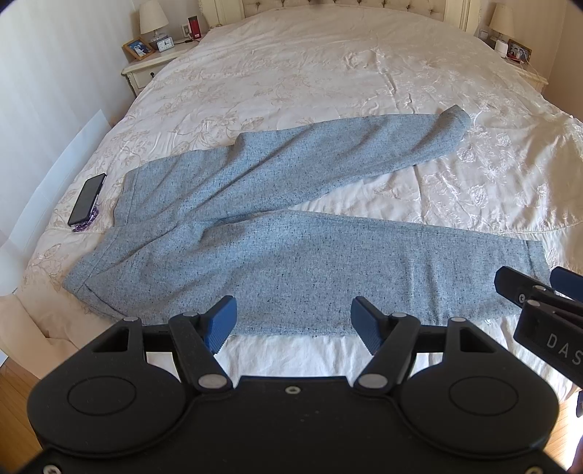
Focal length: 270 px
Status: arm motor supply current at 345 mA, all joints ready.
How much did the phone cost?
I can't tell the phone's price from the photo.
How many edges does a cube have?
Twelve edges
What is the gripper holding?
Nothing
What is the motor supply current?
345 mA
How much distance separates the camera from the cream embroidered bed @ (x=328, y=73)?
That's 29.9 inches.
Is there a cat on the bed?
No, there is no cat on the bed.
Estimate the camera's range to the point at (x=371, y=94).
I'd estimate 26.2 inches.
